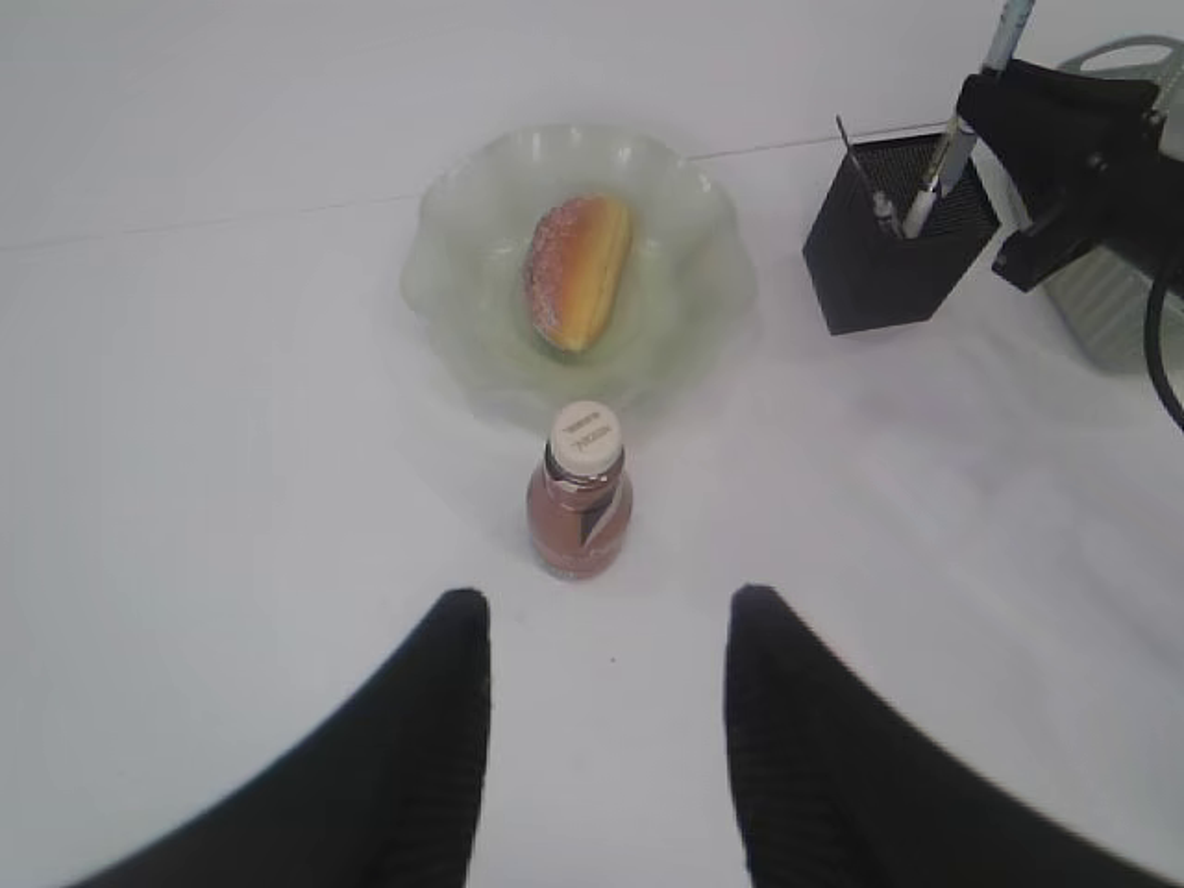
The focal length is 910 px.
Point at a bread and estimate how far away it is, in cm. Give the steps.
Position in the image: (581, 239)
Opposite edges: (552, 343), (594, 197)
Size in pixels = √((594 - 552)² + (343 - 197)²) = 152 px
Physical size ≈ 10.1 cm
Depth = focal length × physical size / size in pixels = 910 × 10.1 / 152 = 60.5 cm
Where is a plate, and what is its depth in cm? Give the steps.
Position in the image: (689, 278)
Opposite edges: (448, 369), (706, 176)
Size in pixels = √((706 - 448)² + (369 - 176)²) = 322 px
Physical size ≈ 21.5 cm
Depth = focal length × physical size / size in pixels = 910 × 21.5 / 322 = 60.8 cm
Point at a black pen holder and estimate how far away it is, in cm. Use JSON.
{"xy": [877, 278], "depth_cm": 55.0}
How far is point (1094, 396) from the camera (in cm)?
60.3
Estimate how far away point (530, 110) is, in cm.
68.5
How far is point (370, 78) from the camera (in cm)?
69.1
